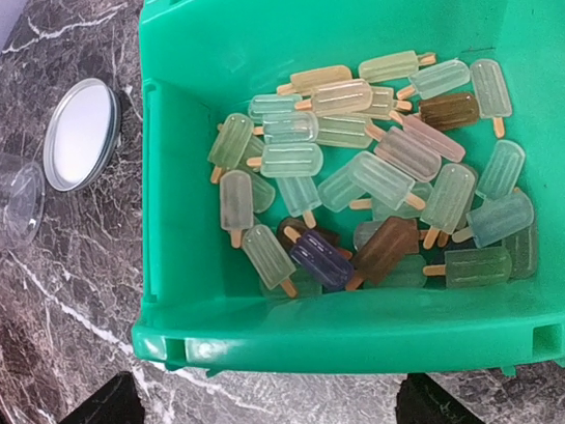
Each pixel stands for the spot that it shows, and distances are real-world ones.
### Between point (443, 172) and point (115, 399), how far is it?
That's roughly 5.4 in.

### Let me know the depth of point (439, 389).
It's 3.1 in away.

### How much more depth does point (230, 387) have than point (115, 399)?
Something like 3.5 in.

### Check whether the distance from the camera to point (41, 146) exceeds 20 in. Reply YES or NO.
NO.

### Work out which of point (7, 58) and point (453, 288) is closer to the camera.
Closer: point (453, 288)

